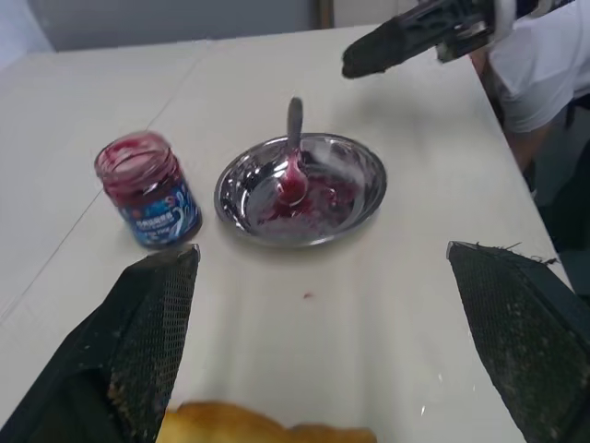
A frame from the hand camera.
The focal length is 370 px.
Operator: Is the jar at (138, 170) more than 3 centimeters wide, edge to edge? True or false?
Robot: true
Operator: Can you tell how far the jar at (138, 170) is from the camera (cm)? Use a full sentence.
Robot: The camera is separated from the jar at (138, 170) by 24.8 centimeters.
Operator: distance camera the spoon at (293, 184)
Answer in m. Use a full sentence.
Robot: In camera coordinates, the spoon at (293, 184) has a depth of 0.318 meters.
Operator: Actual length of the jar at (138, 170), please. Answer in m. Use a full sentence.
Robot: Physically, the jar at (138, 170) is about 0.086 meters in length.
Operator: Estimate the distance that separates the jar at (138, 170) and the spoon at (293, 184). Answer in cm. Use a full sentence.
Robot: The jar at (138, 170) and the spoon at (293, 184) are 12.6 centimeters apart.
